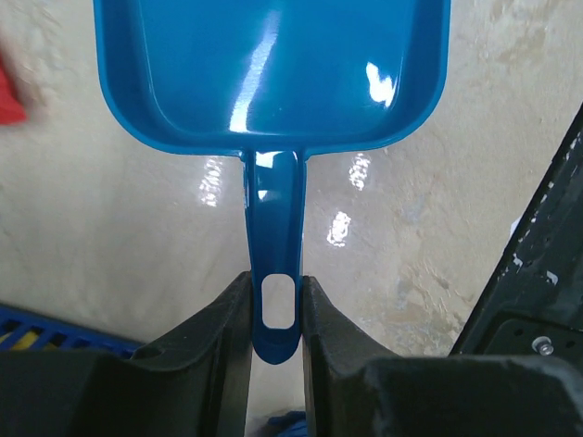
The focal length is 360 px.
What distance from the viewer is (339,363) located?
0.211 feet

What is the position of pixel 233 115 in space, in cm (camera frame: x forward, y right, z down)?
(13.7, -2.2, -3.9)

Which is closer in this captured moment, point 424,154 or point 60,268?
point 424,154

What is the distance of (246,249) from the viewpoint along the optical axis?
23.7 cm

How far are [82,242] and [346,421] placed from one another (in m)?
0.235

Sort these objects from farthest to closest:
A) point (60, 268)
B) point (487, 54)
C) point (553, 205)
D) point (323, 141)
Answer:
point (60, 268) → point (553, 205) → point (487, 54) → point (323, 141)

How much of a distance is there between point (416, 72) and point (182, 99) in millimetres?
87

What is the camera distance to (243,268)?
0.243 m

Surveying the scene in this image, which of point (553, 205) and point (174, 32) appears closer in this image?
point (174, 32)

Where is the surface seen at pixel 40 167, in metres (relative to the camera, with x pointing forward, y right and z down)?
(0.218, -0.151, -0.031)

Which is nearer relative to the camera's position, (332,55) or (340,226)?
(332,55)

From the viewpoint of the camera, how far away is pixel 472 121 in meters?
0.204

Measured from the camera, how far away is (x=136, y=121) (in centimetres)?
12.5

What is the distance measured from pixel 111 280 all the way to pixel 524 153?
0.906 feet

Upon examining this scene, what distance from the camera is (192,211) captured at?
227mm

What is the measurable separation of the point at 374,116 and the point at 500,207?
136 mm

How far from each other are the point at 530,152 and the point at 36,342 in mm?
329

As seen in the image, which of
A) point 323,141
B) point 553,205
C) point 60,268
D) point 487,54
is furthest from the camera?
point 60,268

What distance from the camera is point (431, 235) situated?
232 mm

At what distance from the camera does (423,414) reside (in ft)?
0.098

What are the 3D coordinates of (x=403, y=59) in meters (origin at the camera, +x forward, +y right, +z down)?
(0.134, 0.042, -0.060)

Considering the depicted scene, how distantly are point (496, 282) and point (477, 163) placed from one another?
0.285ft

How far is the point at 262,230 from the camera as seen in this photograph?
13.0 centimetres
